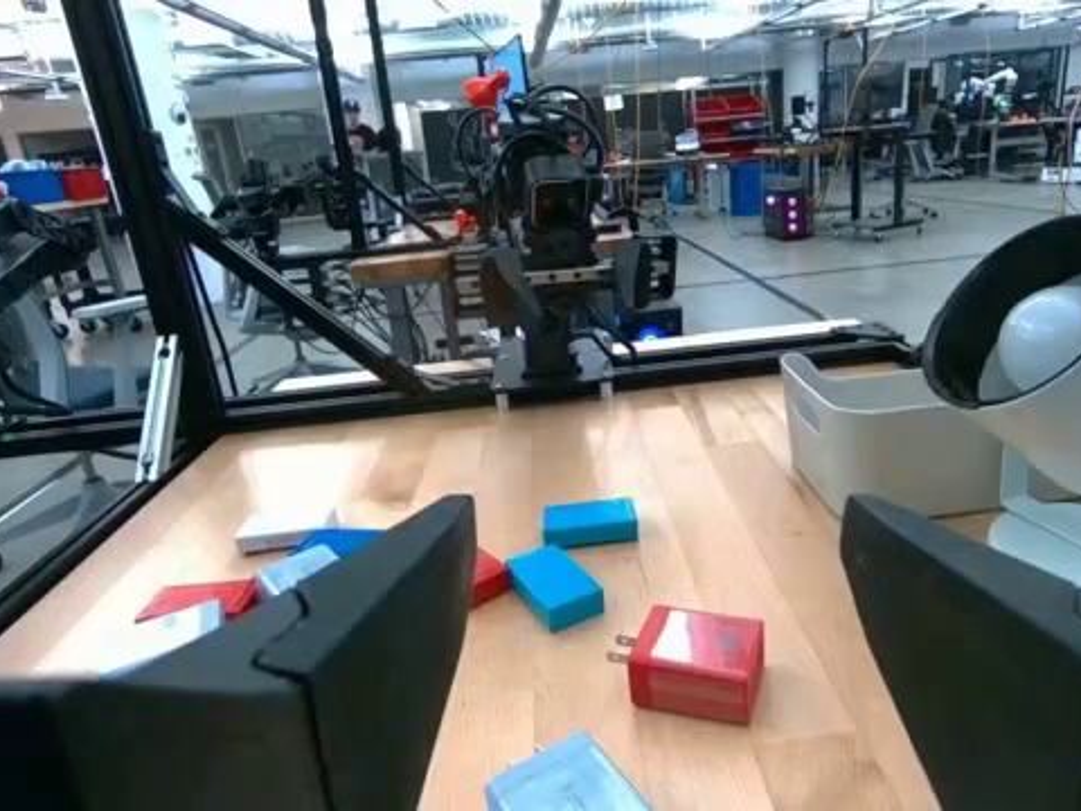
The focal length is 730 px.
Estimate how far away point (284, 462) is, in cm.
66.4
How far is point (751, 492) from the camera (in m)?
0.531
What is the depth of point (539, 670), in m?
0.367
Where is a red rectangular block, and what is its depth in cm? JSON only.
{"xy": [492, 573], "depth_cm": 43.2}
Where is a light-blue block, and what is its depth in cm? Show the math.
Location: (555, 586)
Endpoints: (532, 606), (577, 566)
Apparent size = sqrt((577 - 532)^2 + (606 - 566)^2) = 60 px
Real size ≈ 3.6 cm
Distance from the camera = focal length * real size / apparent size = 730 * 3.6 / 60 = 43.8 cm
